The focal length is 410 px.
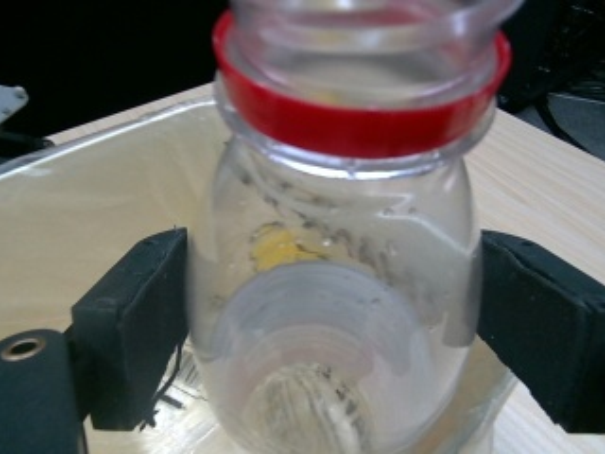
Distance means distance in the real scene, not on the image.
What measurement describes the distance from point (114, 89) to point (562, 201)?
1.994 feet

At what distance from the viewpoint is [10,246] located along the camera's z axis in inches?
6.12

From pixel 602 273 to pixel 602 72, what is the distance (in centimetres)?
196.1

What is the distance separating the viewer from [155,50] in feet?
2.07

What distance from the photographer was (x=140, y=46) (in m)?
0.61

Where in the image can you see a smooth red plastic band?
(358, 114)

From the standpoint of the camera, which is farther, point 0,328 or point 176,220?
point 176,220

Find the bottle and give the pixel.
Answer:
(339, 284)

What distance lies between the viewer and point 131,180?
0.576 feet

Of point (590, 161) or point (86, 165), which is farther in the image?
point (590, 161)

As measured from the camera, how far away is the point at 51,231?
6.43 inches

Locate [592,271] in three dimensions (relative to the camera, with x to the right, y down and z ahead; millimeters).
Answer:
(211, 32, 301)

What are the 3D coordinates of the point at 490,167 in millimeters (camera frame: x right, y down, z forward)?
(173, -55, 382)

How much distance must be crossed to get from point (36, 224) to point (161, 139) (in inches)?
2.34

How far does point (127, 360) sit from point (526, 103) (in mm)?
1813

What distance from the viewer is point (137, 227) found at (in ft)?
0.62

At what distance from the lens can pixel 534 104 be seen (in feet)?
5.26

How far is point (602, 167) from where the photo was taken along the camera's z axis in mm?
385

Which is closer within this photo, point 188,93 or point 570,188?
point 570,188
